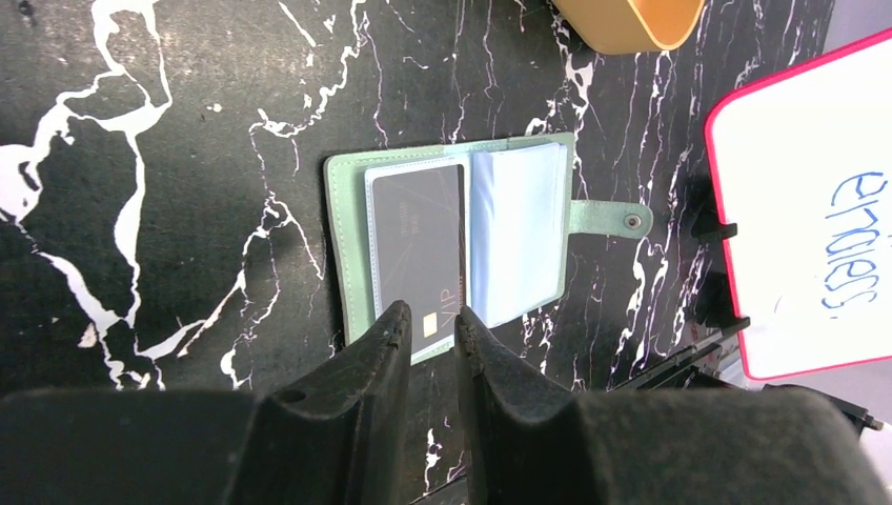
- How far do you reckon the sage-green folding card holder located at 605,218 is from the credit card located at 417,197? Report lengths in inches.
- Approximately 5.6 in.
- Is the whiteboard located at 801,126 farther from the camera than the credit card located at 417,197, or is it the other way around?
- The whiteboard.
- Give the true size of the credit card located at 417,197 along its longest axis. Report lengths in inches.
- Approximately 3.4 in.
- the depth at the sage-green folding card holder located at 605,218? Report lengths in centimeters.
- Approximately 28.5 cm.
